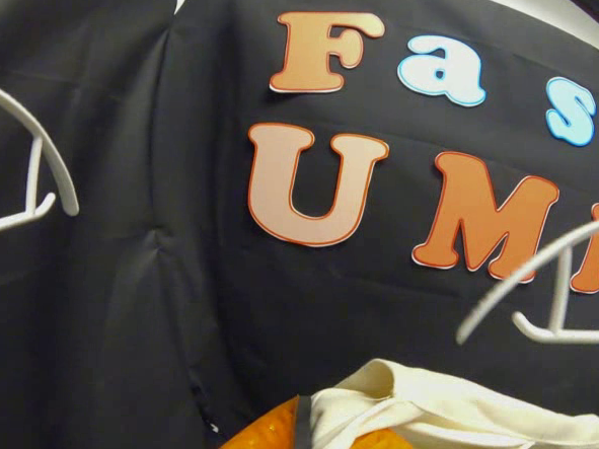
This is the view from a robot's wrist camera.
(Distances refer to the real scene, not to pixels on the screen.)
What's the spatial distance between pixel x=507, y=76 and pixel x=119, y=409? That's roughly 149.1 cm.
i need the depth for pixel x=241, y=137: Somewhere near 82.2 cm.
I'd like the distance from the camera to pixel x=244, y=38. 77.3 cm, roughly.
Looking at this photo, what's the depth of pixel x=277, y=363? Roughly 88.4 cm.
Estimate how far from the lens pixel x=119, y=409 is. Estimated at 63.0 cm.
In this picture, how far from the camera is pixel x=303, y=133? It's about 77.3 cm away.
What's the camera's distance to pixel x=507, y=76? Approximately 69.2 cm.
